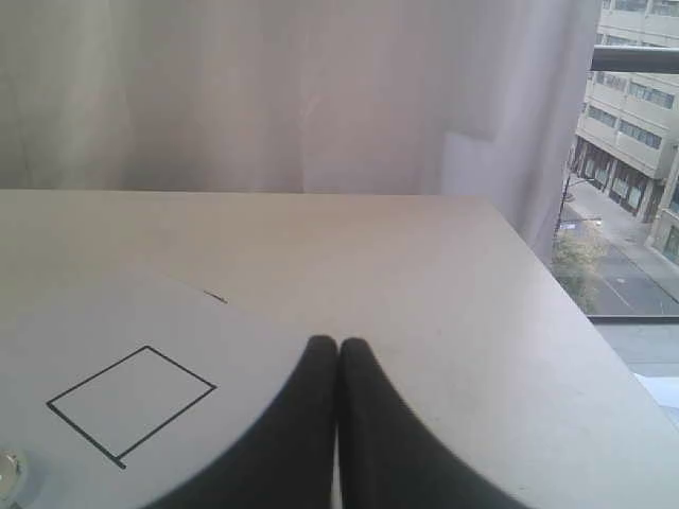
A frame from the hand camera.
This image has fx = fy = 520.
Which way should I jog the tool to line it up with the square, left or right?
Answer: left
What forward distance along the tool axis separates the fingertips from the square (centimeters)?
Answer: 20.6 cm
